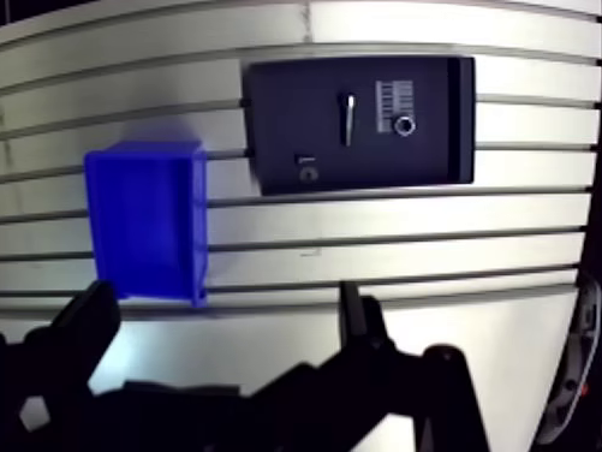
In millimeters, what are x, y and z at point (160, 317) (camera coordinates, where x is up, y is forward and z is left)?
(-105, 508, 162)

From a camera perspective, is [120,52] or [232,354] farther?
[232,354]

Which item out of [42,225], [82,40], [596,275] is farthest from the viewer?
[596,275]

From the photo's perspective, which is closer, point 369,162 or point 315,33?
point 315,33

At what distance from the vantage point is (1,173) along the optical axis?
44.9 cm

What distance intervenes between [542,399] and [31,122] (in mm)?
747

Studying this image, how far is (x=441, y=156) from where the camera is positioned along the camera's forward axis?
0.444 meters

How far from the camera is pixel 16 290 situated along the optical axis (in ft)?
1.669

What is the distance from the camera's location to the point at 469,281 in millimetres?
507

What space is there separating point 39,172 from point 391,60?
1.295 feet

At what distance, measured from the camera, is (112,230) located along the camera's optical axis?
0.432 metres

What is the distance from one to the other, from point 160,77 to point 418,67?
25.0 cm

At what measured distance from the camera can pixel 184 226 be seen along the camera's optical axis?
47.4cm

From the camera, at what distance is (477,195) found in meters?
0.469

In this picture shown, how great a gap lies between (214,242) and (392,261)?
0.629 feet

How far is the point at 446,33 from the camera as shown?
406mm

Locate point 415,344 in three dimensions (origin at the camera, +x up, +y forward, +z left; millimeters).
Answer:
(-140, 522, -135)

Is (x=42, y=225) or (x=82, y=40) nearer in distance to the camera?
(x=82, y=40)

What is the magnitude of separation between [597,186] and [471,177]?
4.423ft

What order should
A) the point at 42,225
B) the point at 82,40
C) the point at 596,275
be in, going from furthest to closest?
the point at 596,275, the point at 42,225, the point at 82,40

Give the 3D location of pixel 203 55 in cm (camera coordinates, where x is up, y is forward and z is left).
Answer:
(16.5, 41.9, 9.5)

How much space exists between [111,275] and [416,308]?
0.330 metres

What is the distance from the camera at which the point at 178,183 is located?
45.6 centimetres
